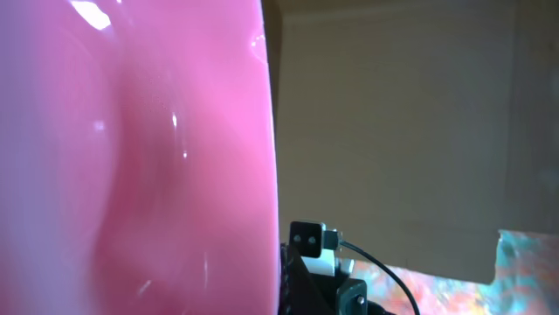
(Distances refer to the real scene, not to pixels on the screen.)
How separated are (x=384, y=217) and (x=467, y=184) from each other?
0.230 metres

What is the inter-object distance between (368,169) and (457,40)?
40.8cm

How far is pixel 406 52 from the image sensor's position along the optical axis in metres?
0.784

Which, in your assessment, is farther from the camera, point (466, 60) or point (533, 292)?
point (533, 292)

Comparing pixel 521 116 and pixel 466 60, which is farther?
pixel 466 60

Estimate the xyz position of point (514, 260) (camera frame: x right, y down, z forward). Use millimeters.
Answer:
(1561, 679, 1871)

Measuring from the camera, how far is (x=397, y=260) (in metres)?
0.811

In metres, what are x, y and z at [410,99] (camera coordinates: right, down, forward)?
(0.361, -0.163, 0.778)

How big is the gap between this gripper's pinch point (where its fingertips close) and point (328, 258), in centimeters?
25.8

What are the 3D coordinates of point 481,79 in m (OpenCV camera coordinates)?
(0.508, -0.199, 0.707)

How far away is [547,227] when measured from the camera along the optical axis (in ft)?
2.199

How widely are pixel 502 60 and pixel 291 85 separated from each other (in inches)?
22.25

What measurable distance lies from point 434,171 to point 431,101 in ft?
0.609

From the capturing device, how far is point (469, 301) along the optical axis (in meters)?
1.995

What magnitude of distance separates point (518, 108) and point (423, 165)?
0.251 m

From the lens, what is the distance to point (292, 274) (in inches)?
2.88

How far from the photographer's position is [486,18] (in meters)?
0.709

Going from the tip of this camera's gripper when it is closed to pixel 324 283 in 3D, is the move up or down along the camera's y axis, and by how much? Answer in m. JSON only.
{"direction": "down", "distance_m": 0.100}

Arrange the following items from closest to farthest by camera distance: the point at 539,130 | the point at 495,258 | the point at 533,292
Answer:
the point at 539,130
the point at 495,258
the point at 533,292

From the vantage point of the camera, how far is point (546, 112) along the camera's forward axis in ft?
2.148

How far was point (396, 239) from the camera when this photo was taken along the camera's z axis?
0.810 meters

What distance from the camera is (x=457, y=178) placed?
2.421ft

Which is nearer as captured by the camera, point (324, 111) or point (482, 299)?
point (324, 111)

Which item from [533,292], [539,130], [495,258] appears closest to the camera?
[539,130]

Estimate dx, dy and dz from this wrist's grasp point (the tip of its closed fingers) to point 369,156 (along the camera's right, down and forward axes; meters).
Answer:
(0.261, -0.040, 0.736)

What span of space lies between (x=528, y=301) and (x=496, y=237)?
1725 mm
